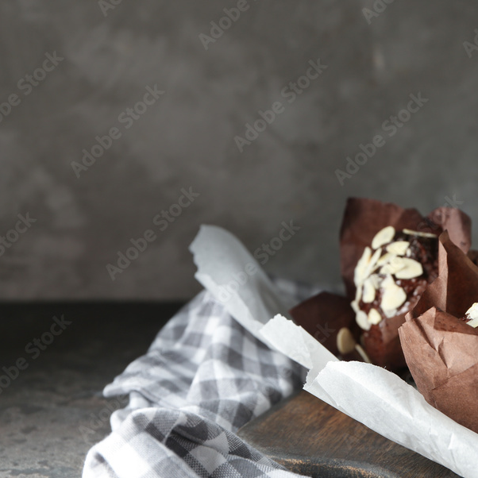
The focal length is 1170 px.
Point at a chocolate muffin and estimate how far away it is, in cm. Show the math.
Pixel: (392, 279)
Edge pixels: (341, 352), (416, 231)
Size in the image = sqrt((416 - 341)^2 + (352 - 231)^2) = 142 px
Actual size: about 6.6 cm
Distance from the camera = focal length * actual size / size in the image = 1170 * 6.6 / 142 = 54.4 cm
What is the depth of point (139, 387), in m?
0.554
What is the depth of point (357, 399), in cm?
44.3
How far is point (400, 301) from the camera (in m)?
0.531
